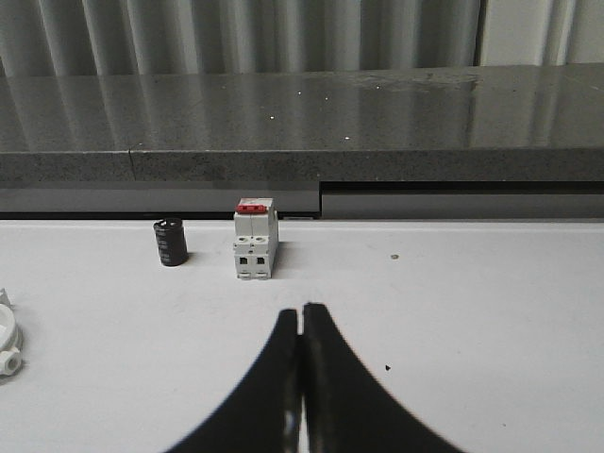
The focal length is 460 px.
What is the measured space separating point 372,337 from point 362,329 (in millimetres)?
12

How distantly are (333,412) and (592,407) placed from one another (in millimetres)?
337

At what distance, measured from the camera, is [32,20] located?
109.8 centimetres

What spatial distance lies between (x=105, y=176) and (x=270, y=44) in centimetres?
61.2

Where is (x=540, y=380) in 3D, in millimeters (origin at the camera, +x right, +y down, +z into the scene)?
(178, 122, 347)

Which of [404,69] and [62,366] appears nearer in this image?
[62,366]

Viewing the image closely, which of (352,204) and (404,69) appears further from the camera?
(404,69)

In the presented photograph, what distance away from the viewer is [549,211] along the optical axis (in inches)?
22.78

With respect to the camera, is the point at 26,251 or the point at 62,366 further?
the point at 26,251

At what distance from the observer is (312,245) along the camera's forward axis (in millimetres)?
538

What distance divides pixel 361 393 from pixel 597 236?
565mm

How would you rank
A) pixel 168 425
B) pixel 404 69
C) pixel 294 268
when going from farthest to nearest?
pixel 404 69 > pixel 294 268 > pixel 168 425

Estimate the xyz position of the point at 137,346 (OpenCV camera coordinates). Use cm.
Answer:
(-13.7, 11.1, 39.7)

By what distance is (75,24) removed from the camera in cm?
107.3

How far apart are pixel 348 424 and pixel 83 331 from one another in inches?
16.11

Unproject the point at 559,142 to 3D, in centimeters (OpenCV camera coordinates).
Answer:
(29.6, -8.3, 53.3)

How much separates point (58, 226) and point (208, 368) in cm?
34.9

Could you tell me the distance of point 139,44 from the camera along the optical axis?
41.47 inches

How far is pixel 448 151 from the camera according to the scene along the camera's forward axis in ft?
1.734

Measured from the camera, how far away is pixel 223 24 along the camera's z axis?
1042 millimetres

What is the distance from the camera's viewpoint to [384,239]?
21.55 inches

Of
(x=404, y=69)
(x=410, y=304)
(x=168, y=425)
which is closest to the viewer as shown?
(x=168, y=425)

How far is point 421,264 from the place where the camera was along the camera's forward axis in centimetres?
49.4
